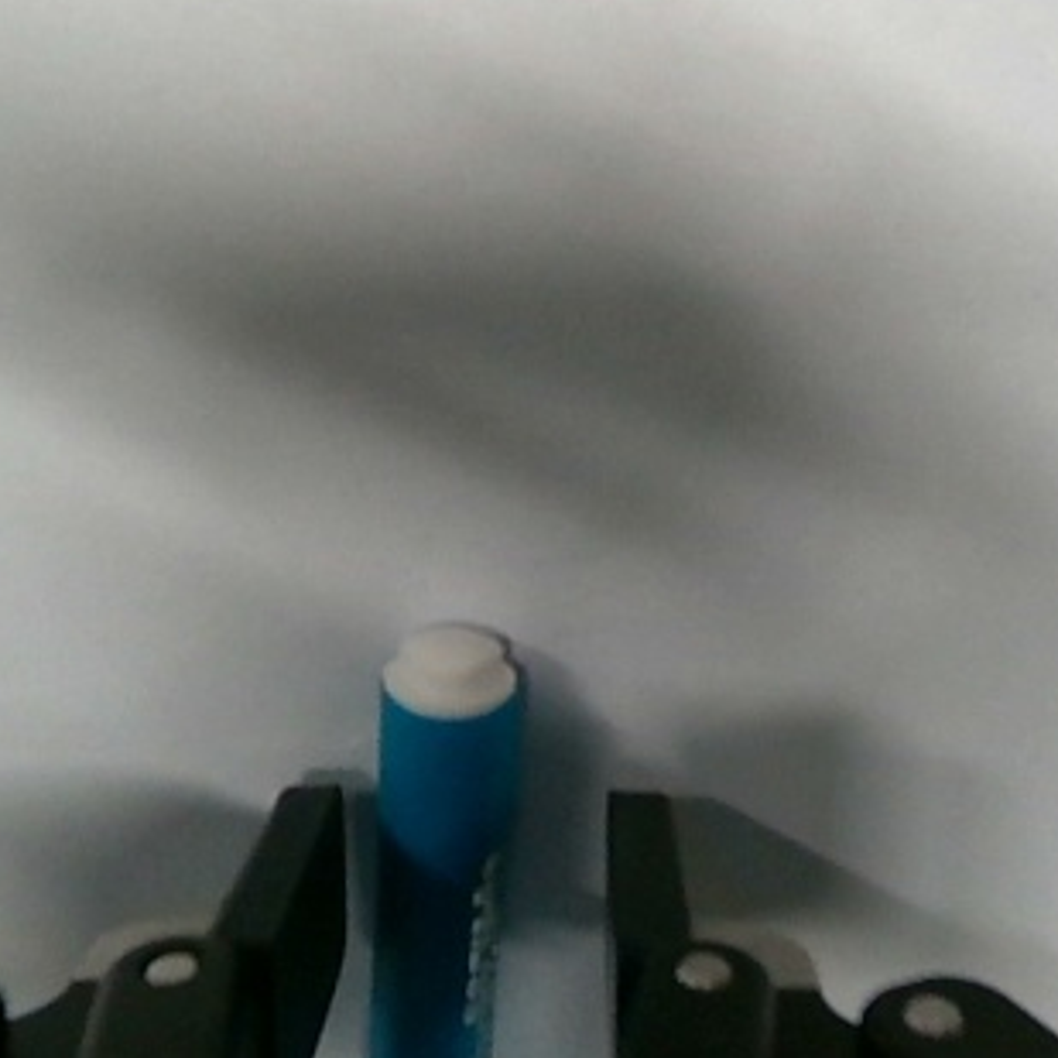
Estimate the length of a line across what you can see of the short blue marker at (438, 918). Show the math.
Actual size ≈ 1.4 cm
Opposite edges: (376, 915), (495, 921)
Apparent size = √((495 - 376)² + (921 - 915)²) = 119 px
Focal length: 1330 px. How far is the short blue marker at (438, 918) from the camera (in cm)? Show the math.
Depth = focal length × actual size / apparent size = 1330 × 1.4 / 119 = 15.6 cm
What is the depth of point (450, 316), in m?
0.151
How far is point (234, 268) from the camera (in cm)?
15.0
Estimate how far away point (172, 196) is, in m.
0.149
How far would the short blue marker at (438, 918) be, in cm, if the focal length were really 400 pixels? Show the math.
Depth = focal length × actual size / apparent size = 400 × 1.4 / 119 = 4.7 cm
